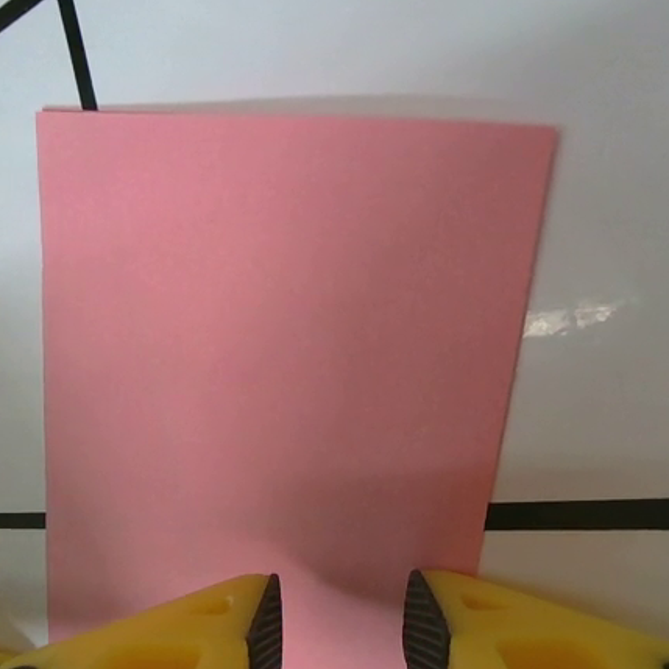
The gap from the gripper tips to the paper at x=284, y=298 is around 47 millimeters.
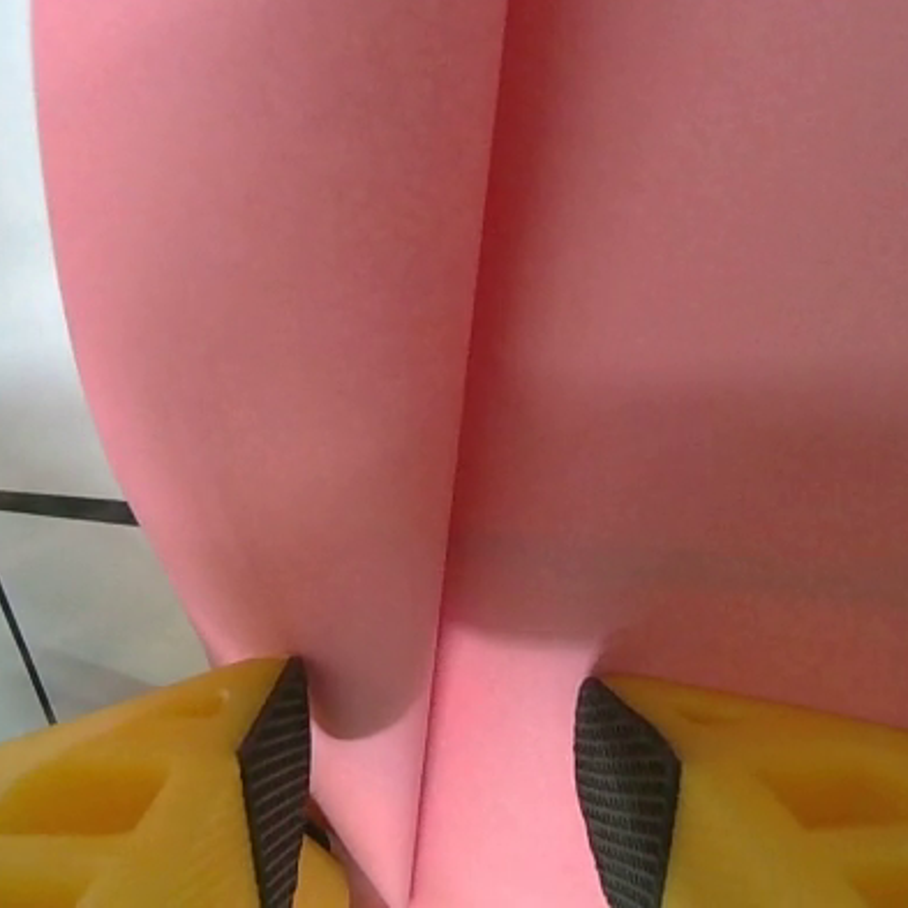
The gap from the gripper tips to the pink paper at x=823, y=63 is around 69 millimeters.
